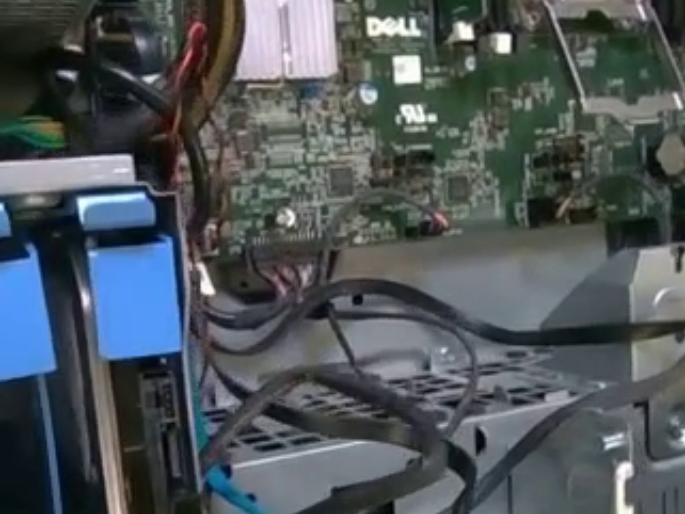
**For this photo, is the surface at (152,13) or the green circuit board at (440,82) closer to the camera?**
surface at (152,13)

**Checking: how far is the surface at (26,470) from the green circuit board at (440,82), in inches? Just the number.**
9.5

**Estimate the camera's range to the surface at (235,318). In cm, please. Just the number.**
34.0

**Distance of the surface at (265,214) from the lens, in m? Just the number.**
0.351

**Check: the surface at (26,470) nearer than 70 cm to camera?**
yes

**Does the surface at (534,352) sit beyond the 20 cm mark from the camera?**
yes

